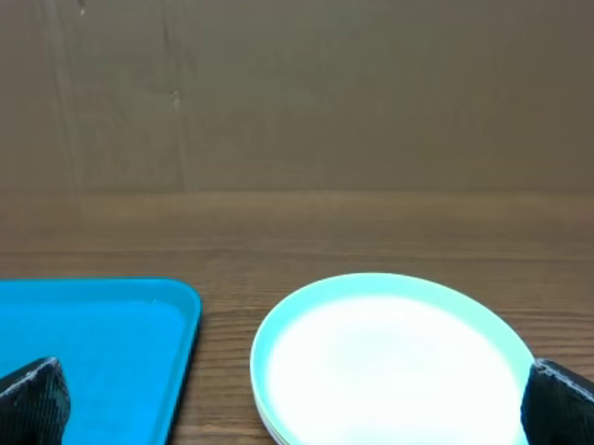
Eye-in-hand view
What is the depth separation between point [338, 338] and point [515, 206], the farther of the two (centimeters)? 20.8
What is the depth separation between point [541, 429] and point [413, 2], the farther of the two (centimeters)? 43.7
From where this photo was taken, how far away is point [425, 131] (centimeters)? 58.9
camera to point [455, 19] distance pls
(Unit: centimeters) 53.2
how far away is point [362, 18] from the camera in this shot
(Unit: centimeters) 53.7
